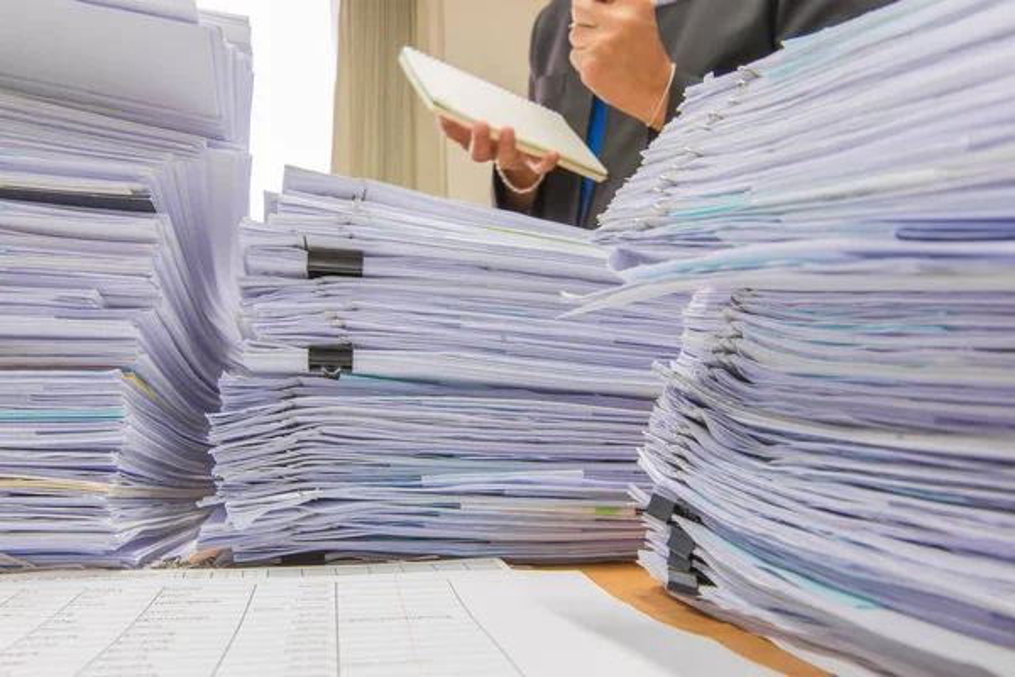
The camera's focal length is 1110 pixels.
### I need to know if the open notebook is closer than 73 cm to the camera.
No

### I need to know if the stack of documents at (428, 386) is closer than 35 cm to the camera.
No

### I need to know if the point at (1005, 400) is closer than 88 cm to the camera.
Yes

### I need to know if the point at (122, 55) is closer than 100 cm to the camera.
Yes

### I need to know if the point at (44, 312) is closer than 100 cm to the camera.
Yes

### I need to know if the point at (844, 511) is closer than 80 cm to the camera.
Yes

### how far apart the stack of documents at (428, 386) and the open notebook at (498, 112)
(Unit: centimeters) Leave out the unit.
37.5

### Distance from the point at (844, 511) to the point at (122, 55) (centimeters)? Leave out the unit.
52.2

